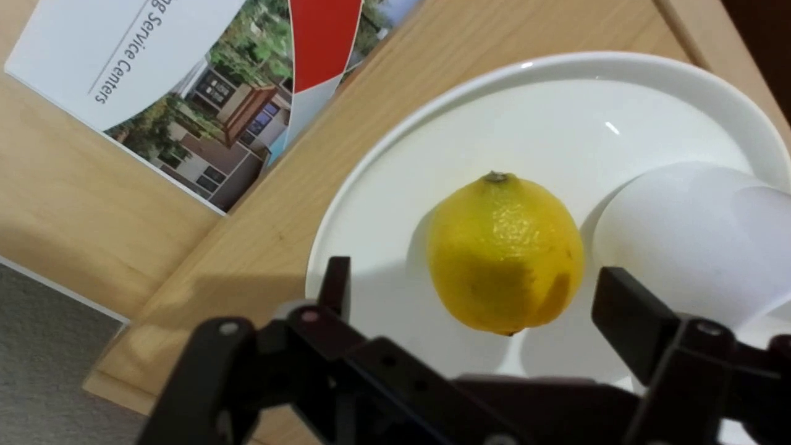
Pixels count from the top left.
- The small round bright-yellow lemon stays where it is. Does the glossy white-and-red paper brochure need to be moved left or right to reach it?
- Right.
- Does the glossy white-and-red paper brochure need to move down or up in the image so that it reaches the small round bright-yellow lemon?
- Down.
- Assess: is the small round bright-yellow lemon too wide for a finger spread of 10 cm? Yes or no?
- No.
